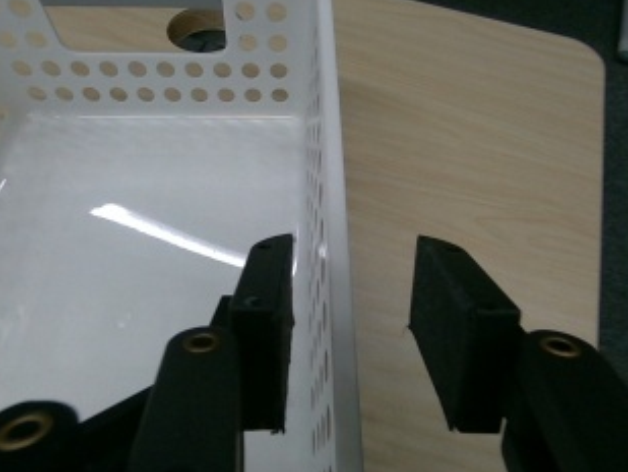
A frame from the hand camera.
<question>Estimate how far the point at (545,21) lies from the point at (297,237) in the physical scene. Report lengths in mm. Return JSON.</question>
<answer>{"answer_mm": 1704}</answer>
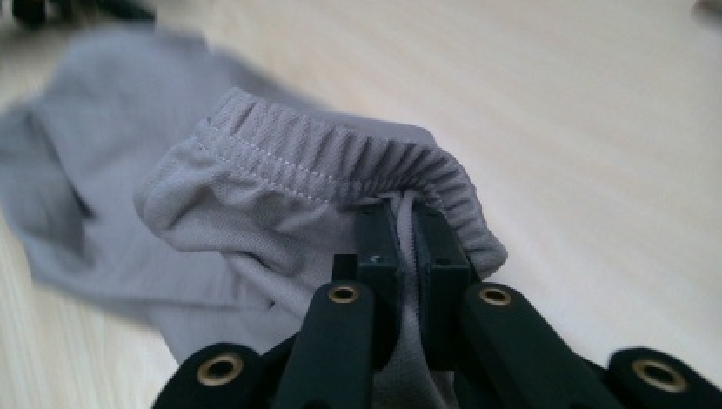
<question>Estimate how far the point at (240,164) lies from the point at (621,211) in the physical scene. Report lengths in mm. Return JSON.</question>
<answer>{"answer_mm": 193}</answer>
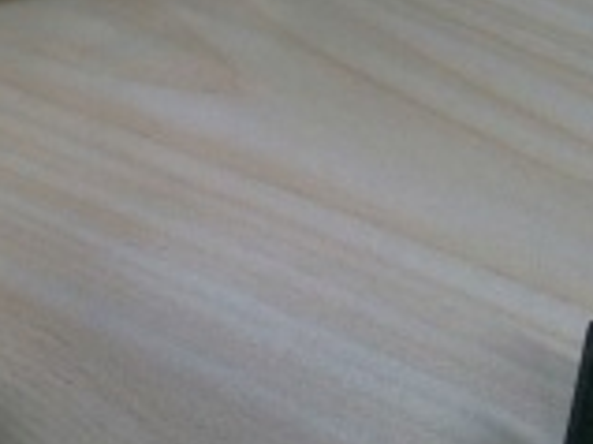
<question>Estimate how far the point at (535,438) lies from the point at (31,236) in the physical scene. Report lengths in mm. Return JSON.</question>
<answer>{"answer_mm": 75}</answer>
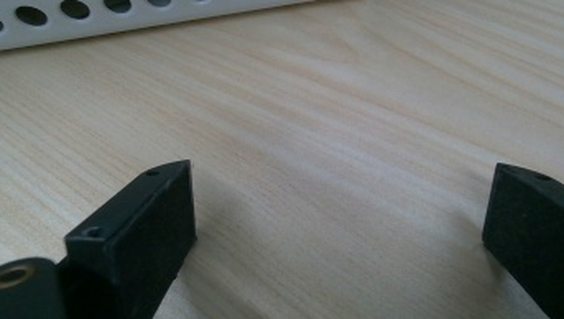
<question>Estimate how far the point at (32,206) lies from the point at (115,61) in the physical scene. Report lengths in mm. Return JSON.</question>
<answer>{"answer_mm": 58}</answer>
